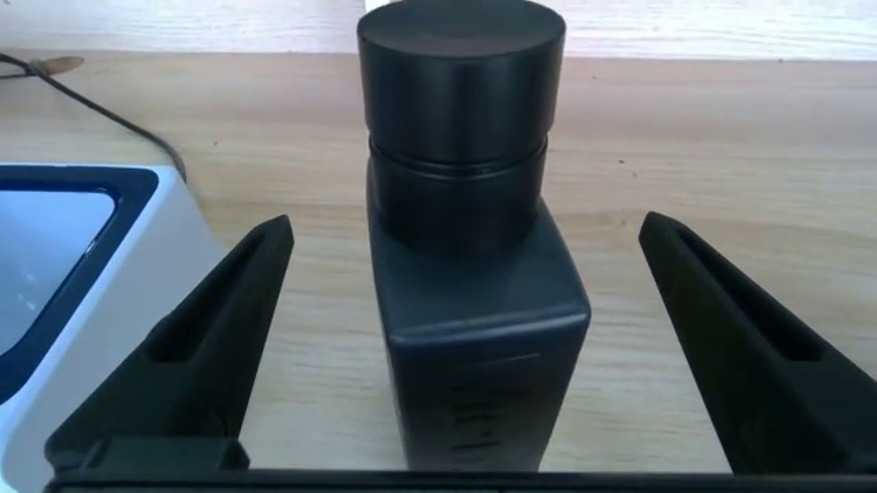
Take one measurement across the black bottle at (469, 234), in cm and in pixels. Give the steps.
True span ≈ 3.4 cm
Edge pixels: (372, 244), (555, 227)
Span in pixels = sqrt((555 - 372)^2 + (244 - 227)^2) = 184 px
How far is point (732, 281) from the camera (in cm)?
9.4
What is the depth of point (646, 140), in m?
0.274
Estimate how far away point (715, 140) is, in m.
0.272
